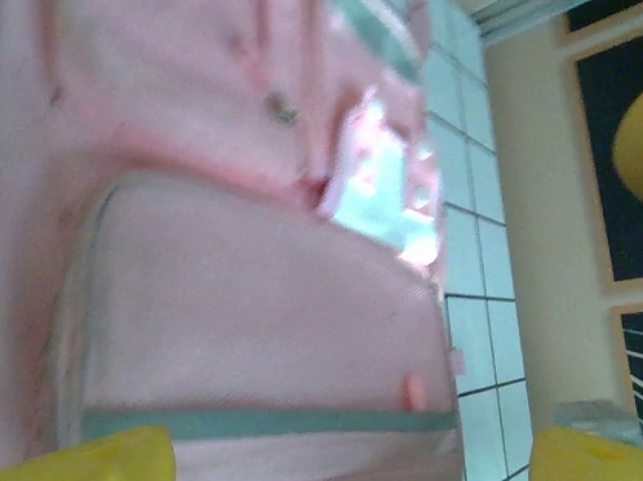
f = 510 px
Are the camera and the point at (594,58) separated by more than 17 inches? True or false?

true

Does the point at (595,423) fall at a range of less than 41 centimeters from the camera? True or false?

true

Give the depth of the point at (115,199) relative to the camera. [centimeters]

16.5 centimeters

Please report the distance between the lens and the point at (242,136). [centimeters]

21.2 centimeters

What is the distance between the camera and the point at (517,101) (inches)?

29.3 inches

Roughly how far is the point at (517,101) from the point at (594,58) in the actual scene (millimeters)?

111 millimeters

